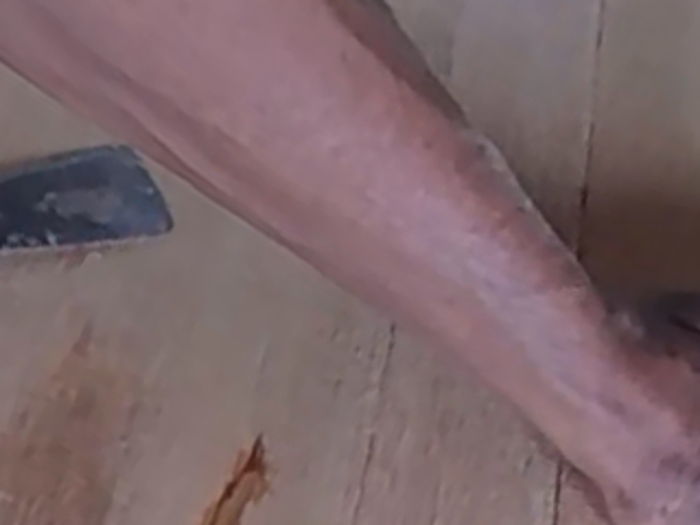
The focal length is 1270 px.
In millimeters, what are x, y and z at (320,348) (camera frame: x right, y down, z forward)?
(-10, 28, 415)

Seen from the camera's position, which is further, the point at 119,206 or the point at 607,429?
the point at 119,206

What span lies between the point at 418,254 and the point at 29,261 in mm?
162

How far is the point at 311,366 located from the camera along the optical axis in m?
0.41

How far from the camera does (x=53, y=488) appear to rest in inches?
14.73

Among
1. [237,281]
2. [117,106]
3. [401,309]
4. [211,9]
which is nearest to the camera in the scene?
[211,9]

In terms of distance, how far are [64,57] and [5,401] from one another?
5.37 inches

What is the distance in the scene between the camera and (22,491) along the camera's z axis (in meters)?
0.37

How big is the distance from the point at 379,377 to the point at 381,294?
0.07 metres

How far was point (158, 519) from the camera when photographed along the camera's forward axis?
0.37 metres

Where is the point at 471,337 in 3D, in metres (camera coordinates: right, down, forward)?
(0.032, 0.020, 0.340)

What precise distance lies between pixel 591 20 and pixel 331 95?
26.1 centimetres

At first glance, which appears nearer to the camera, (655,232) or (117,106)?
(117,106)

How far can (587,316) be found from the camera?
340 mm

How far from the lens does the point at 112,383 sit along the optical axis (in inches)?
15.70

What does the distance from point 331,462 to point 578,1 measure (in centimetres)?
26.0

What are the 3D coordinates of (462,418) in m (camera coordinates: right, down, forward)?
(0.035, 0.049, 0.399)

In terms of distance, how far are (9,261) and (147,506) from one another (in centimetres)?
10.6

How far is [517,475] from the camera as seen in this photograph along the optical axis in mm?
385

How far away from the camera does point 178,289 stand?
0.43 metres

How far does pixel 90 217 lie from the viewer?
1.445 feet

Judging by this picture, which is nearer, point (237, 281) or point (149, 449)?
point (149, 449)

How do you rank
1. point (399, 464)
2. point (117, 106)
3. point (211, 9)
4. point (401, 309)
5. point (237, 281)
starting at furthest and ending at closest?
1. point (237, 281)
2. point (399, 464)
3. point (401, 309)
4. point (117, 106)
5. point (211, 9)
